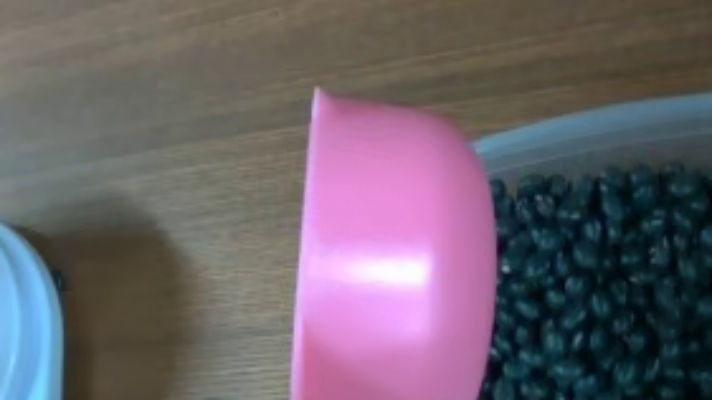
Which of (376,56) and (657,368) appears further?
(376,56)

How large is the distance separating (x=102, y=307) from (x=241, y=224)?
8.1cm

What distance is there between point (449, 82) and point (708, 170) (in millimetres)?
128

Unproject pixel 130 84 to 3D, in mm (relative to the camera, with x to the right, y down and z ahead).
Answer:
(-119, -60, 433)

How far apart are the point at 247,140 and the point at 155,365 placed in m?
0.116

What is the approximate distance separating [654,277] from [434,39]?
6.49 inches

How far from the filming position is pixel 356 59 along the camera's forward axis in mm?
399

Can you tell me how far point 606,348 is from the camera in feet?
0.883

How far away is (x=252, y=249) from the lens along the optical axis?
1.246 ft

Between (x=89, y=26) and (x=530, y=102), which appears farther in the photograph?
(x=89, y=26)

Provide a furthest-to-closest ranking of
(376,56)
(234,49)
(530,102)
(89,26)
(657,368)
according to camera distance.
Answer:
(89,26)
(234,49)
(376,56)
(530,102)
(657,368)

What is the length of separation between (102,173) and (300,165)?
0.108 m

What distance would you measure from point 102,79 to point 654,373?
31.3cm

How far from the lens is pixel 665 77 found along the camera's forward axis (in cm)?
35.4

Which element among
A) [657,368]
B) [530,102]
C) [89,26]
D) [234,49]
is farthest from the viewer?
[89,26]

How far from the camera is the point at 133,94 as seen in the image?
0.430 meters

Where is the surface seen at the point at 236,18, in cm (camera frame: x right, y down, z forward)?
(-6.1, -9.2, 42.7)

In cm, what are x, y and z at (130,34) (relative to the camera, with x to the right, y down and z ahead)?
(-12.1, -8.8, 44.4)

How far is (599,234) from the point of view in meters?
0.278

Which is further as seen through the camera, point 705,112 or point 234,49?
point 234,49

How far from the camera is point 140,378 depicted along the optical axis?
0.373 meters

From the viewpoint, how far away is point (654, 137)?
0.279m

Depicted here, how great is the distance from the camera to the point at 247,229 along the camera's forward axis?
38.4cm
